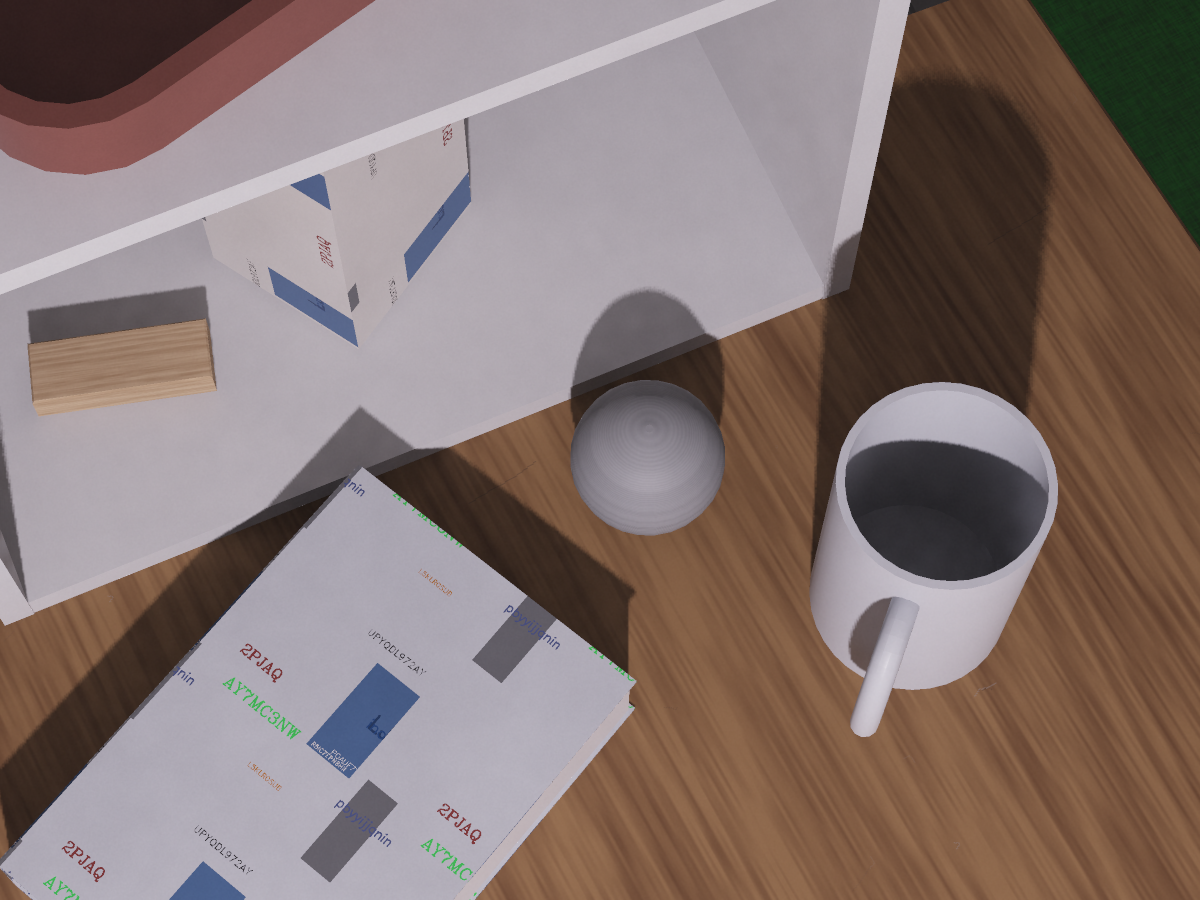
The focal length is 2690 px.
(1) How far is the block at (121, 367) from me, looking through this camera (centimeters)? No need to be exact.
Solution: Roughly 100 cm.
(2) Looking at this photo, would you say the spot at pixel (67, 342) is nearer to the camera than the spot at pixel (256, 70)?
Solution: No.
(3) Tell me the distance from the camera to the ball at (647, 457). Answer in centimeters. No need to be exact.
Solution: Roughly 95 cm.
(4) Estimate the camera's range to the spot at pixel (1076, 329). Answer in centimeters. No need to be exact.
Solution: Roughly 103 cm.
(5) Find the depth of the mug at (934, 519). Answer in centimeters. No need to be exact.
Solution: Roughly 100 cm.
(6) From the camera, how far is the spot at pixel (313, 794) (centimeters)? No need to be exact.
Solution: Roughly 93 cm.
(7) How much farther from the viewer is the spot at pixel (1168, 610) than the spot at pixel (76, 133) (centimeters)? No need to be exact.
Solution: Roughly 24 cm.
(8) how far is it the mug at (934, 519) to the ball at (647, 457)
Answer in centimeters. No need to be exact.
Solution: Roughly 12 cm.
